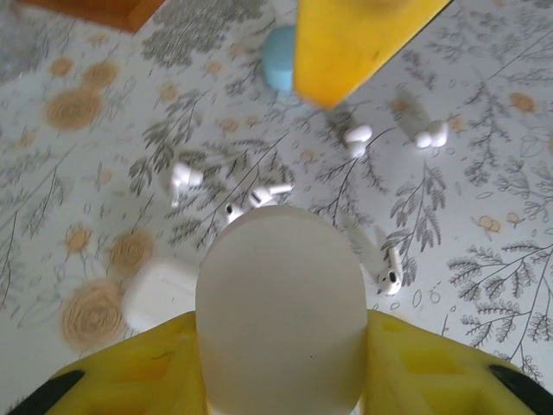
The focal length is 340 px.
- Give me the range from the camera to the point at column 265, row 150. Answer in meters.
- Estimated at 0.256 m.
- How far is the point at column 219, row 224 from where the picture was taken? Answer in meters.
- Estimated at 0.226 m.
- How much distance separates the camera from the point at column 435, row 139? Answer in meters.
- Roughly 0.252 m.
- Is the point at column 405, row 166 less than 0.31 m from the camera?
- Yep.
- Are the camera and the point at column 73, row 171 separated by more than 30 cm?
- Nope.
